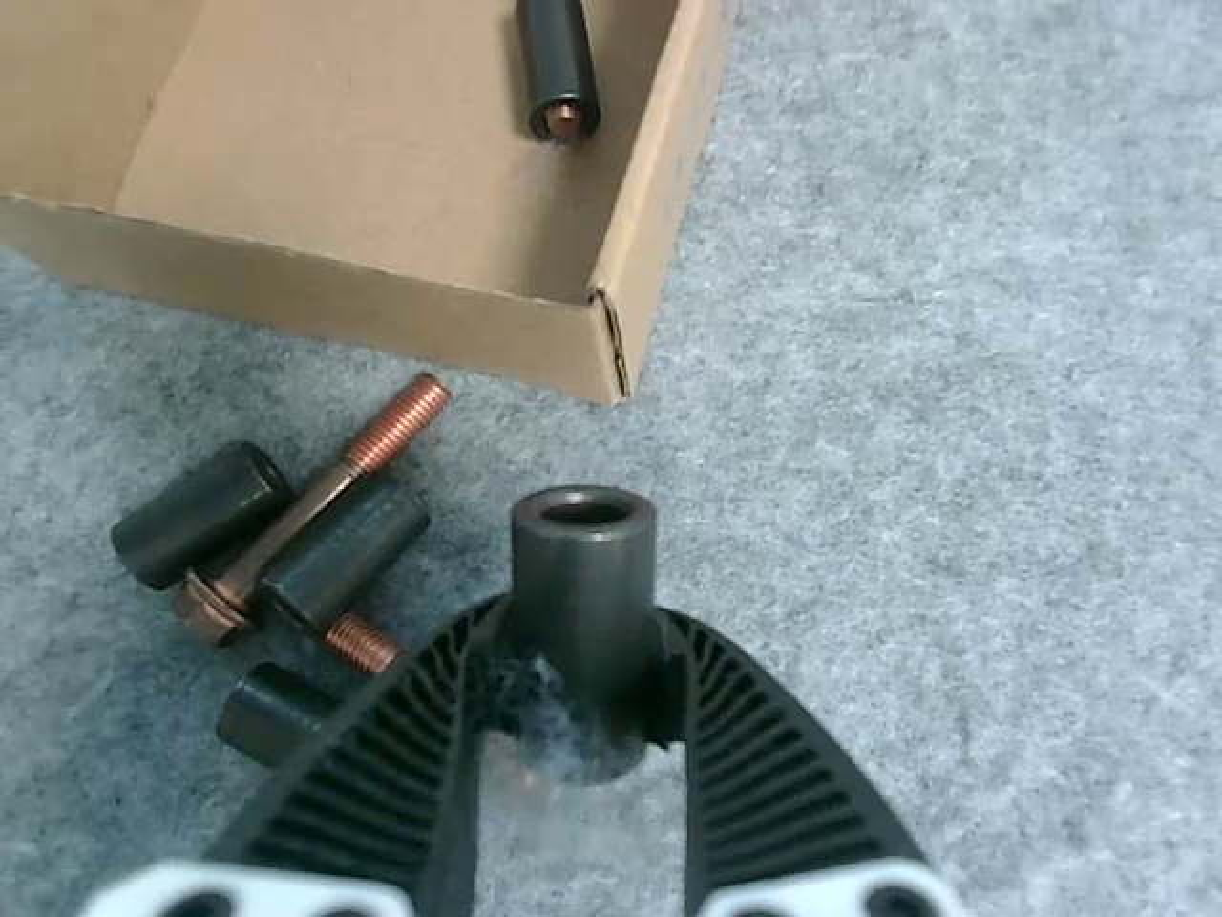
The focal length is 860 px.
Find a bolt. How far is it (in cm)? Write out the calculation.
Position in the image: (214, 606)
Opposite edges: (189, 625), (448, 401)
Apparent size = √((448 − 189)² + (625 − 401)²) = 342 px
True size ≈ 7.2 cm
Depth = focal length × true size / apparent size = 860 × 7.2 / 342 = 18.1 cm
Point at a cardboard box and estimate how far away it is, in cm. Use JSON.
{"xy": [308, 167], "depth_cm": 22.3}
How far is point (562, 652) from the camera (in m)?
0.11
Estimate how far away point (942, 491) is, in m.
0.19
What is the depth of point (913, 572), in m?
0.19
